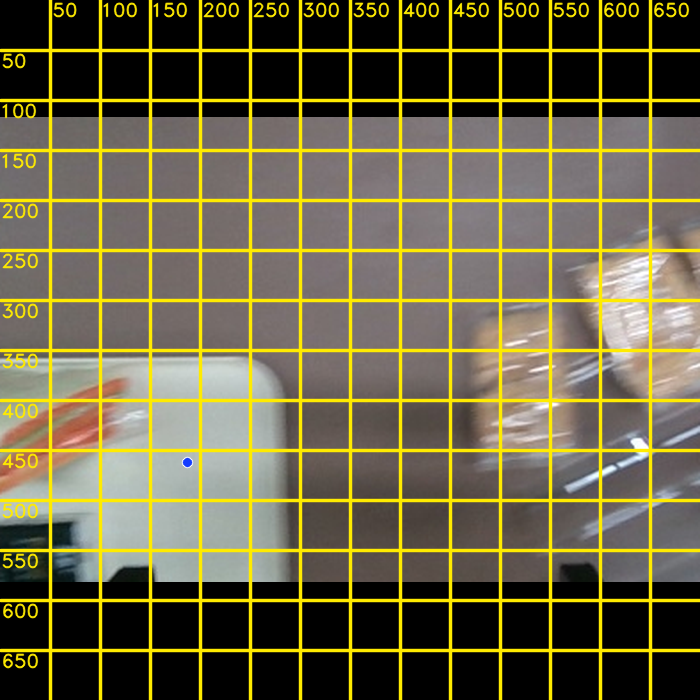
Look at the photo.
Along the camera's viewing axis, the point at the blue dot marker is 0.53 m out.
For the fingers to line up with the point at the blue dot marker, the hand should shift 0.16 m to the left.
